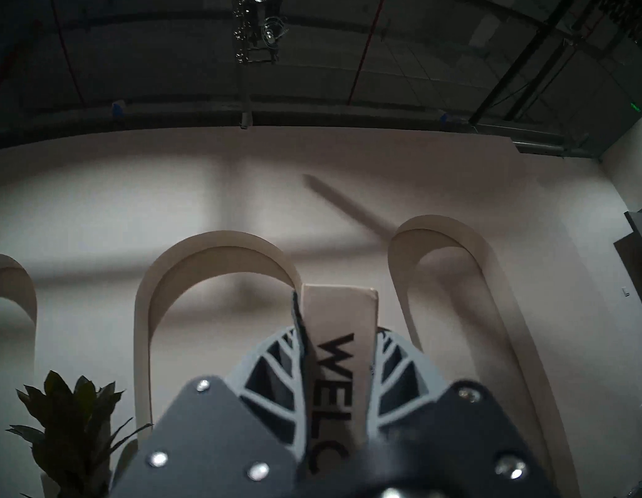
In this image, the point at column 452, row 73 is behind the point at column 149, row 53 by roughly 0.96 m.
